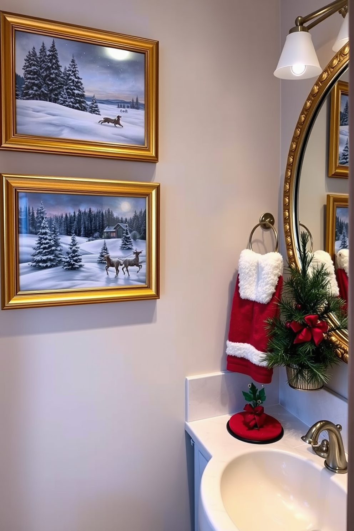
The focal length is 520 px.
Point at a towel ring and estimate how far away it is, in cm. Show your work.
Location: (266, 226)
Endpoints: (252, 250), (271, 214)
Size in pixels = √((271 − 252)² + (250 − 214)²) = 41 px
Physical size ≈ 13.6 cm
Distance from the camera = focal length × physical size / size in pixels = 520 × 13.6 / 41 = 172.5 cm
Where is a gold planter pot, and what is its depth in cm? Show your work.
Location: (300, 380)
Endpoints: (285, 368), (316, 389)
Size in pixels = √((316 − 285)² + (389 − 368)²) = 37 px
Physical size ≈ 10.9 cm
Distance from the camera = focal length × physical size / size in pixels = 520 × 10.9 / 37 = 153.2 cm
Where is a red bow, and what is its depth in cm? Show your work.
Location: (309, 329)
Endpoints: (294, 331), (327, 327)
Size in pixels = √((327 − 294)² + (331 − 327)²) = 33 px
Physical size ≈ 9.4 cm
Distance from the camera = focal length × physical size / size in pixels = 520 × 9.4 / 33 = 148.1 cm
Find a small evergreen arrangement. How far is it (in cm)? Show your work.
Location: (305, 321)
Endpoints: (303, 379), (307, 234)
Size in pixels = √((307 − 303)² + (379 − 234)²) = 145 px
Physical size ≈ 41.6 cm
Distance from the camera = focal length × physical size / size in pixels = 520 × 41.6 / 145 = 149.2 cm
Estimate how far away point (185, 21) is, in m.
1.603
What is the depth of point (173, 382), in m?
1.660
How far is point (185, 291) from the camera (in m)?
1.656
